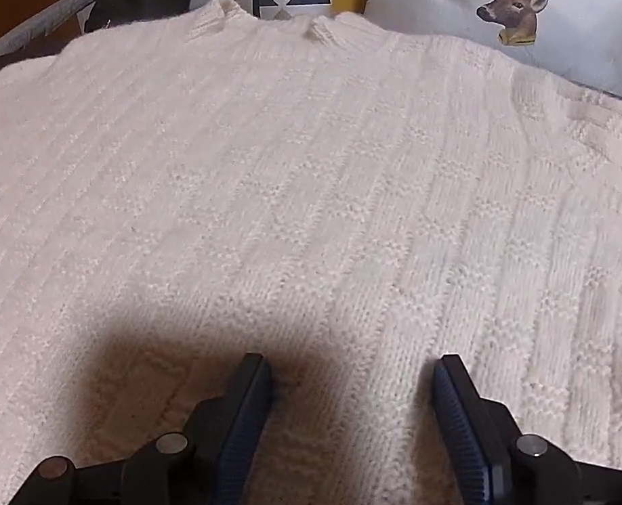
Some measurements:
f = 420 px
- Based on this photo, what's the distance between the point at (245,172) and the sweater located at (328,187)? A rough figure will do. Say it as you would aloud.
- thirty-six millimetres
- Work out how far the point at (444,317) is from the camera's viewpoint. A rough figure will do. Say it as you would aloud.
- one hundred twenty-four millimetres
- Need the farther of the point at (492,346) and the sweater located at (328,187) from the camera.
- the sweater located at (328,187)
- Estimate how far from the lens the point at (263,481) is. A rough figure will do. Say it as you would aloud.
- ninety-six millimetres
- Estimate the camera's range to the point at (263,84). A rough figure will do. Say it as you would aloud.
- two hundred nineteen millimetres
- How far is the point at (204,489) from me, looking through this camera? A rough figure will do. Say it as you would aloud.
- sixty-nine millimetres
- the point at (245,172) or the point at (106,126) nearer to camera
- the point at (245,172)
